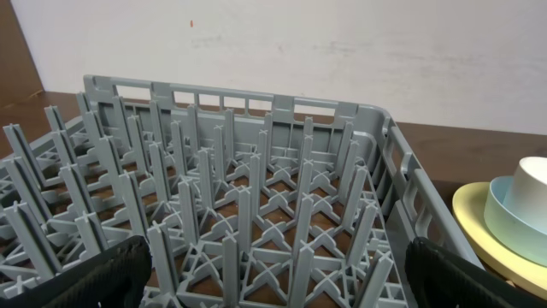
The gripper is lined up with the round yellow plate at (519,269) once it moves 25.4 cm to the right and 16.2 cm down.
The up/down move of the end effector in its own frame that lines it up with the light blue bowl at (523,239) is 13.8 cm down.
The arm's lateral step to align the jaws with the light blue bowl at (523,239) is 26.5 cm to the right.
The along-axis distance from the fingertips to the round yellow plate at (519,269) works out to 13.4 cm.
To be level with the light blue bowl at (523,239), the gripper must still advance 15.4 cm.
